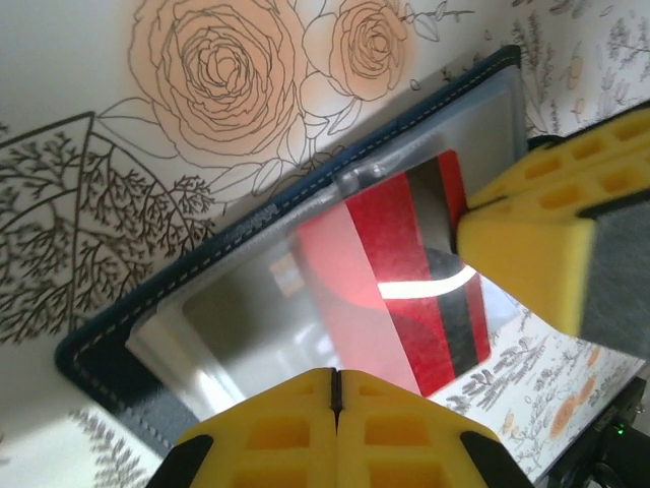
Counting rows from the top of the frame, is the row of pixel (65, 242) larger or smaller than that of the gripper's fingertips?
The row number is smaller for pixel (65, 242).

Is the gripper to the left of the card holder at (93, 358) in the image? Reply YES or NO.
NO

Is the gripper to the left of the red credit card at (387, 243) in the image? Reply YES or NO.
YES

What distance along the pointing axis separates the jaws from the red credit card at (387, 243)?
Along where the gripper points, the separation between its tips and the red credit card at (387, 243) is 33mm.

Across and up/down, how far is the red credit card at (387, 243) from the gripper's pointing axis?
The sideways and vertical offset from the gripper's axis to the red credit card at (387, 243) is 15mm to the right and 22mm up.

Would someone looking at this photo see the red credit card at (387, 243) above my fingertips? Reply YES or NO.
YES.

